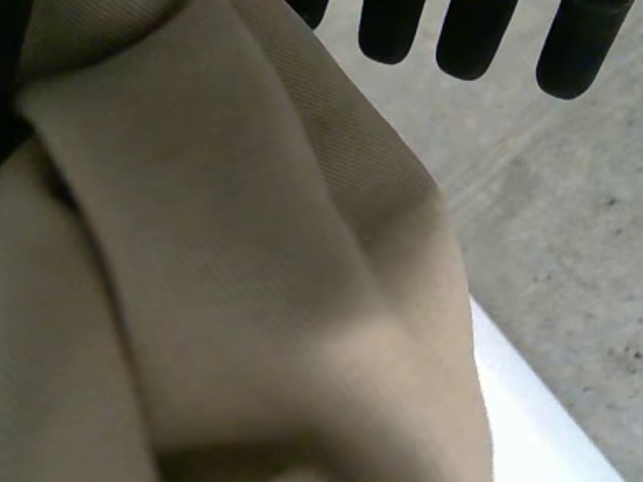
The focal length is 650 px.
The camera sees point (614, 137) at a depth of 589 mm.
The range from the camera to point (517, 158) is 625 mm.
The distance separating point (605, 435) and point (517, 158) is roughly 258 mm.
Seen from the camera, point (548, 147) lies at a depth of 612 mm.
